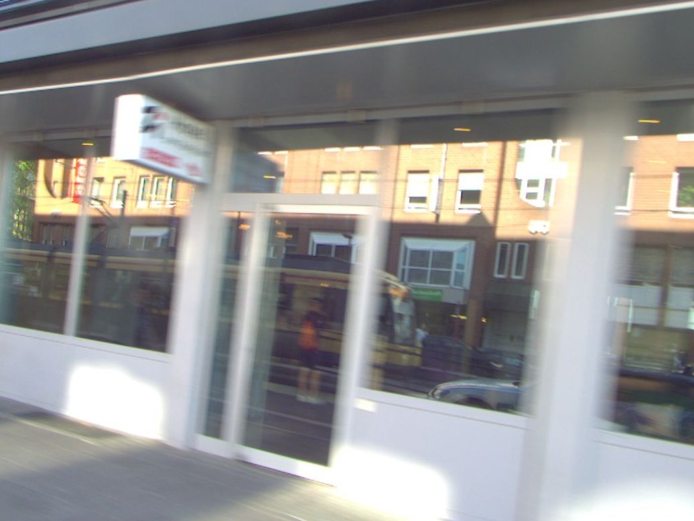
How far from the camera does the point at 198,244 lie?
19.8 ft

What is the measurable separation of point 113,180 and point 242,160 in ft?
11.6

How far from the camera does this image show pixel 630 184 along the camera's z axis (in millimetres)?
4516

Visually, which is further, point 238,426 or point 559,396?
point 238,426

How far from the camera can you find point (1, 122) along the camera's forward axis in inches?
271

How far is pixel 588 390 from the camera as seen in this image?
4401 mm

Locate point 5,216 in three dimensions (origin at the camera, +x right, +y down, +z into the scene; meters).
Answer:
(-4.12, -0.51, 7.70)

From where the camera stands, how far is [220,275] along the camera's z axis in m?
5.96

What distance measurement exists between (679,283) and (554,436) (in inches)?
314

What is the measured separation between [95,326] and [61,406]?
8.17ft

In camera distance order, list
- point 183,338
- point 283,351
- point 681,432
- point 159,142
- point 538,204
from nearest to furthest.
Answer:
1. point 159,142
2. point 183,338
3. point 681,432
4. point 538,204
5. point 283,351

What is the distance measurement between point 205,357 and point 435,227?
5.80 metres

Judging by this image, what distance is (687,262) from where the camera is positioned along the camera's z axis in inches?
448

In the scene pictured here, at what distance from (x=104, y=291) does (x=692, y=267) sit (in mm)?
9255

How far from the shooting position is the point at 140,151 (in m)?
5.29

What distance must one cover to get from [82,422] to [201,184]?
2717 millimetres

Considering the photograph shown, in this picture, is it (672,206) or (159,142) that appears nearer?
(159,142)

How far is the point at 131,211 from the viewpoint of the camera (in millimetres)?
9575

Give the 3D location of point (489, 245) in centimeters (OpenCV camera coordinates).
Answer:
(254, -23, 1237)

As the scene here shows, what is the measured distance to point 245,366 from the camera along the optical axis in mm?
5488

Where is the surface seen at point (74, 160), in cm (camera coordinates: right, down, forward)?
(-357, -125, 850)

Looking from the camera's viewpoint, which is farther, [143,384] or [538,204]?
[538,204]

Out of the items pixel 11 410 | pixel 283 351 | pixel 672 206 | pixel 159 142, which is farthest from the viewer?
pixel 283 351
